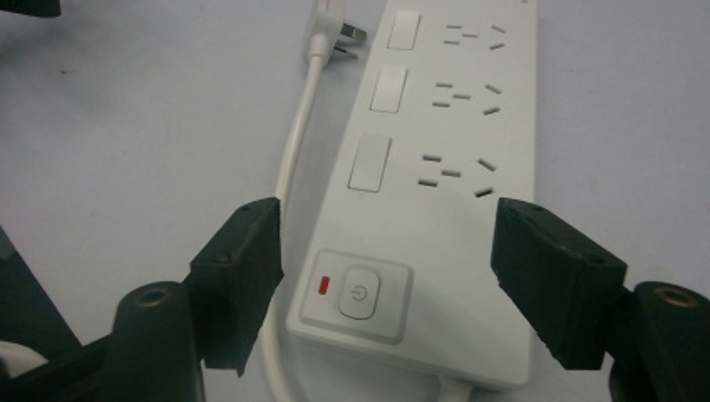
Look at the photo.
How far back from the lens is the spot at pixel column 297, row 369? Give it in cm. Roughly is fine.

15

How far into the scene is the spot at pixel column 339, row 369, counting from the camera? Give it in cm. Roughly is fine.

14

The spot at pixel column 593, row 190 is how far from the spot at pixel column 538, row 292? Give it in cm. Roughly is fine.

12

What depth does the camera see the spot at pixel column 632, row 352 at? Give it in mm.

61

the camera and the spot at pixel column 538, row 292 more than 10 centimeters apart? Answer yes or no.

no

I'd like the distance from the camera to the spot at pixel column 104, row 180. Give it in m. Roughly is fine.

0.20

